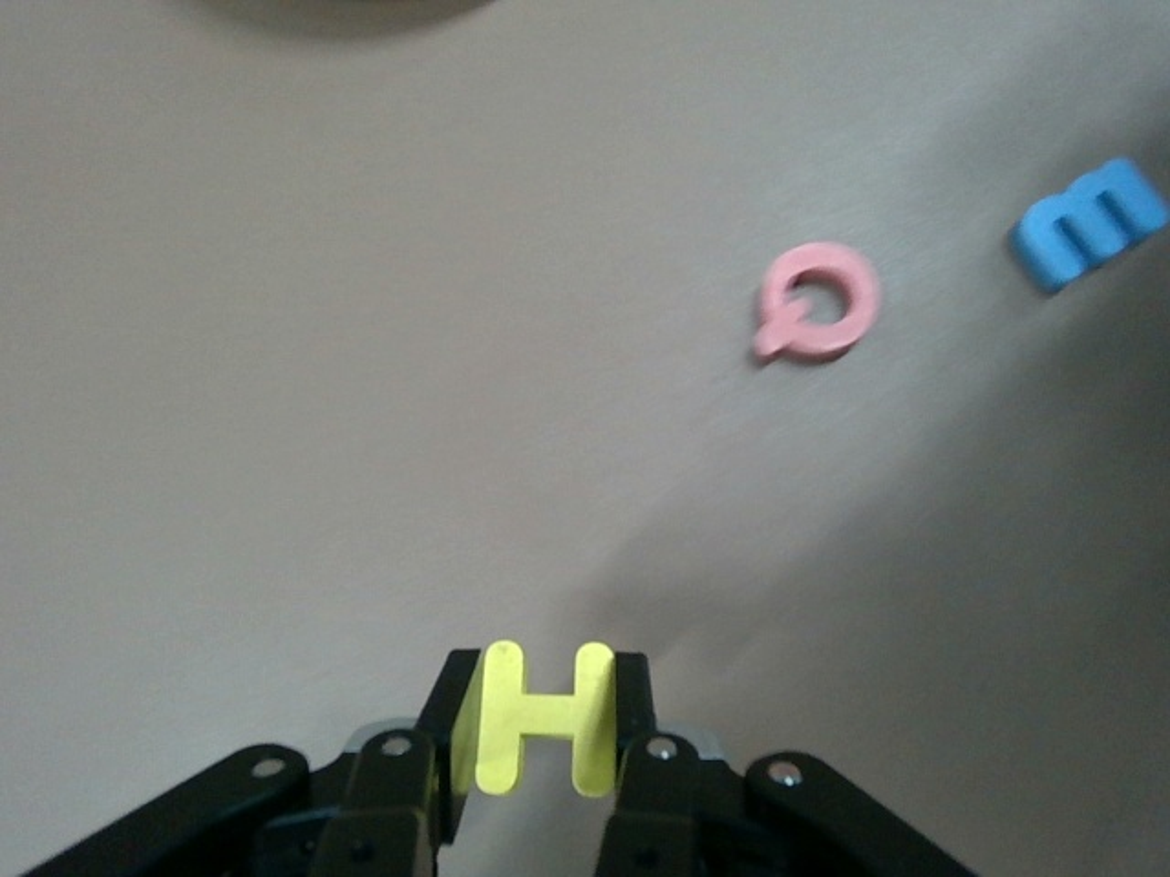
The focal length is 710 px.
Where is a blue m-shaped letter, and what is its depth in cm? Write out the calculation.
Pixel: (1070, 232)
Edge pixels: (1067, 188), (1110, 259)
Span in pixels = √((1110 - 1067)² + (259 - 188)²) = 83 px
Physical span ≈ 2.3 cm
Depth = focal length × physical span / span in pixels = 710 × 2.3 / 83 = 19.7 cm
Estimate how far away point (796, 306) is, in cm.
20.1
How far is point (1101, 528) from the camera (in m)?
0.191
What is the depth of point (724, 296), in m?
0.211
